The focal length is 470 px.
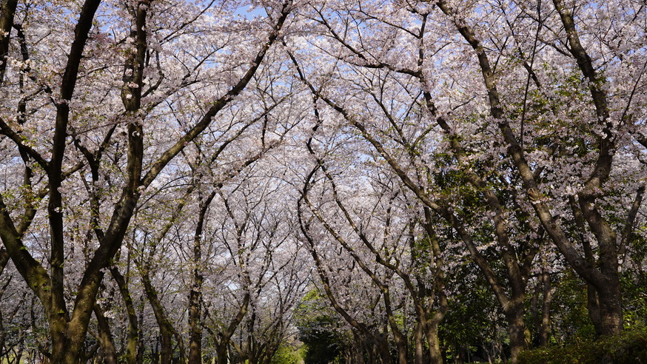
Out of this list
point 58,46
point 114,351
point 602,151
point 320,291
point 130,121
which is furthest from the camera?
point 320,291

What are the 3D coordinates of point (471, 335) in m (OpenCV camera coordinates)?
(6.58, 6.83, 21.27)

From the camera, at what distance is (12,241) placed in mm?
6803

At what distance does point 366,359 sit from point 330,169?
1412 inches

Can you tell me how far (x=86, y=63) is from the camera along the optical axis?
8764 mm

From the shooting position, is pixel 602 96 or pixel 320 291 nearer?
pixel 602 96

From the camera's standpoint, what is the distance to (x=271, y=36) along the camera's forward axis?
8.30 metres

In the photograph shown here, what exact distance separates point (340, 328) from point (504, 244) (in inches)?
892

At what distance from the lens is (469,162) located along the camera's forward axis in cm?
1043

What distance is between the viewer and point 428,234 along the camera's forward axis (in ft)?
49.9

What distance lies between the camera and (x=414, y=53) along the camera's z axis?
12.7 m

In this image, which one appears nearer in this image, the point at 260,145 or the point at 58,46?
the point at 58,46

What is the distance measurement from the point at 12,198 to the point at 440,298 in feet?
41.7

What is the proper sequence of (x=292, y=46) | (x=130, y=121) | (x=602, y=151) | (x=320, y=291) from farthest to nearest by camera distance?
(x=320, y=291) → (x=292, y=46) → (x=602, y=151) → (x=130, y=121)

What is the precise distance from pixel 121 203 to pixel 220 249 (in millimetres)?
19648

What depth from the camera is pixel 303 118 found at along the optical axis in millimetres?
16856

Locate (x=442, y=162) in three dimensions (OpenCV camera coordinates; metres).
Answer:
(3.82, -0.63, 15.42)

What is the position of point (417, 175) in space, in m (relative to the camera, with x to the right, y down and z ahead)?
(2.61, -0.17, 13.33)

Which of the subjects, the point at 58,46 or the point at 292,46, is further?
the point at 292,46

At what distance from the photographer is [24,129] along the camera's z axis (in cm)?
694

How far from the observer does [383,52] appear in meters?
12.0

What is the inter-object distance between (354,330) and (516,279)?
759 inches

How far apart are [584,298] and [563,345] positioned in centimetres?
1345
